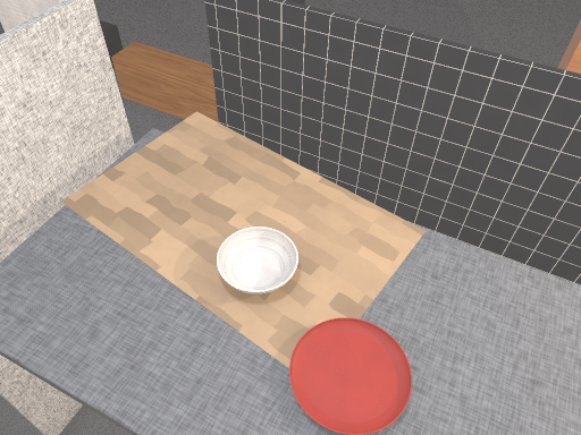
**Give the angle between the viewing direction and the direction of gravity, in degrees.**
42

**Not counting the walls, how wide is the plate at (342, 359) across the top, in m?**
0.181

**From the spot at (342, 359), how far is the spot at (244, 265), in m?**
0.242

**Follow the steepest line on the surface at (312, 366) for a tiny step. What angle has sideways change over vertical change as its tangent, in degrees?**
90

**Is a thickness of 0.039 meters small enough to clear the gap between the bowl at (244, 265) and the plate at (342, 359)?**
yes

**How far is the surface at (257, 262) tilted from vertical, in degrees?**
90

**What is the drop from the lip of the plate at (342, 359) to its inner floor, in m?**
0.011

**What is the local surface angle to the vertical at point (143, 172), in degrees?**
90

